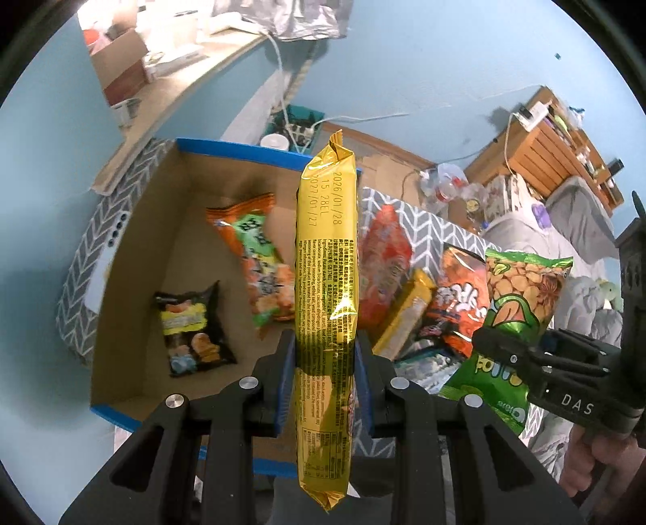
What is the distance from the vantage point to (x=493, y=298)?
140 millimetres

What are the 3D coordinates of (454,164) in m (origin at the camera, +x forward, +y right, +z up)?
(1.246, 0.811, 0.647)

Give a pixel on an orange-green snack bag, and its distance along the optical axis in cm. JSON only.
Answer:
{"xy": [259, 263], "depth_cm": 25.1}

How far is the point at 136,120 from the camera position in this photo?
0.30 m

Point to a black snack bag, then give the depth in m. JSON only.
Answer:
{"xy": [192, 329], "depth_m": 0.236}

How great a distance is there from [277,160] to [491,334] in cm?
25.5

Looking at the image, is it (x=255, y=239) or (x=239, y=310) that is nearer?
(x=255, y=239)

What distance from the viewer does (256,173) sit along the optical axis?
270 millimetres

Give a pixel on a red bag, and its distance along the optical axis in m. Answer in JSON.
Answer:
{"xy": [384, 263], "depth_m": 0.295}

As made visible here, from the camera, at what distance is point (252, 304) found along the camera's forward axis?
0.25 meters

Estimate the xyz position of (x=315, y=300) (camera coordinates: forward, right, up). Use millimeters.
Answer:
(111, -2, -13)

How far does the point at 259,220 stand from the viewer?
26.7cm

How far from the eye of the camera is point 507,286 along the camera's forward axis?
136mm

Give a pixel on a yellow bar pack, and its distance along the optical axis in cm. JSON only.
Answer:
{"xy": [406, 315], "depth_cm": 28.2}

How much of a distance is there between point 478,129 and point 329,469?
151.9 centimetres

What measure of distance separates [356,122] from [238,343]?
54.04 inches

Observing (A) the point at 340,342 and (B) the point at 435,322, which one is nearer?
(A) the point at 340,342

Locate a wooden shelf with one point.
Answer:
[557,145]

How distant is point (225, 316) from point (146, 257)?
0.12 m

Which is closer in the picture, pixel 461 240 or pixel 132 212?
pixel 132 212

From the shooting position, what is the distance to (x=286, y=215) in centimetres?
33.2

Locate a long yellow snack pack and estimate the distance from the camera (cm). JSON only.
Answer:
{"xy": [326, 283], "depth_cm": 11.1}

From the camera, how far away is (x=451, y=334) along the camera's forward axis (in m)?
0.27
